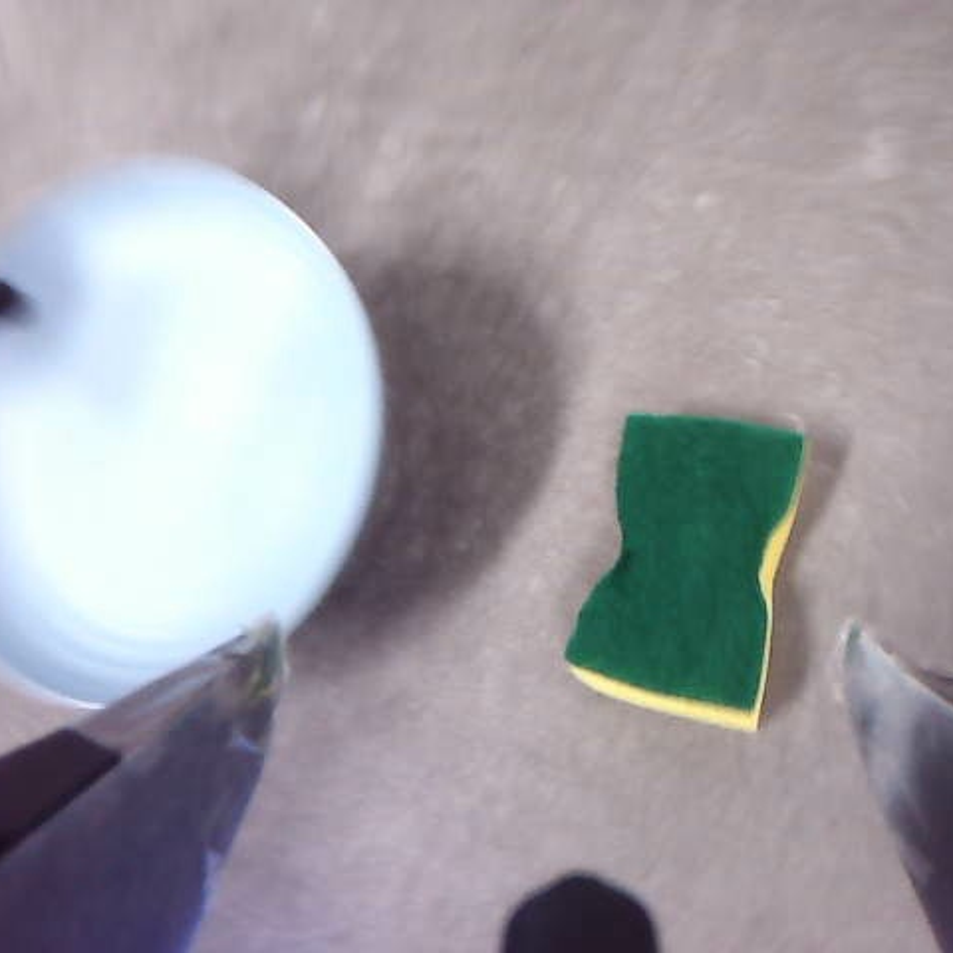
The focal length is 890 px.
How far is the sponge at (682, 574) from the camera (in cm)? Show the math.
Real span ~ 10.5 cm
Edge pixels: (658, 710), (711, 415)
Span in pixels = sqrt((711 - 658)**2 + (710 - 415)**2) = 300 px
Distance = focal length * real span / span in pixels = 890 * 10.5 / 300 = 31.1 cm
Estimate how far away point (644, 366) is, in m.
0.381
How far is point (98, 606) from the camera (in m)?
0.346
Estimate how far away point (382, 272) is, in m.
0.447
